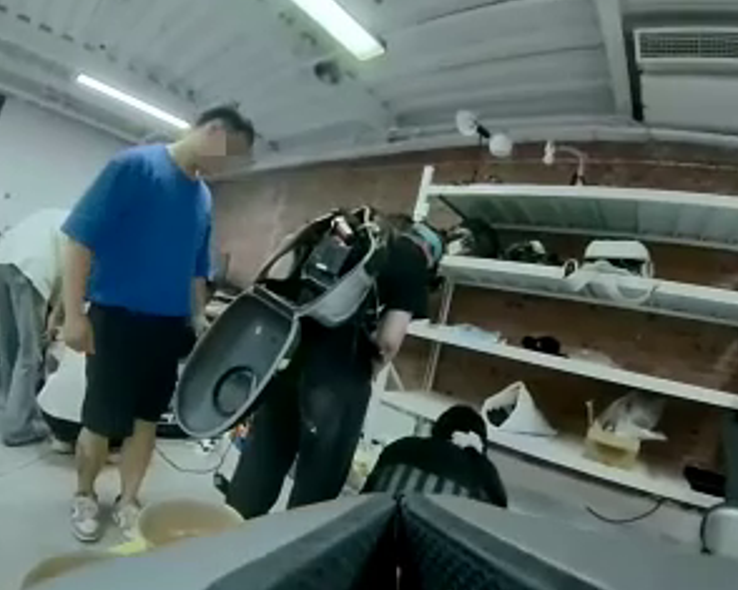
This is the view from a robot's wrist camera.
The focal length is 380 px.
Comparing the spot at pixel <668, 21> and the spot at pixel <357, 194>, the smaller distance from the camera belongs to the spot at pixel <668, 21>.
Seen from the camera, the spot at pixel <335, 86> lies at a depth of 3.00m.
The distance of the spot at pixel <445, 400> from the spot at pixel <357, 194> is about 2.19m.
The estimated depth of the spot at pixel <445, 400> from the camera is 2.47m.
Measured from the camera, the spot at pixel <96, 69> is 3.07m away.
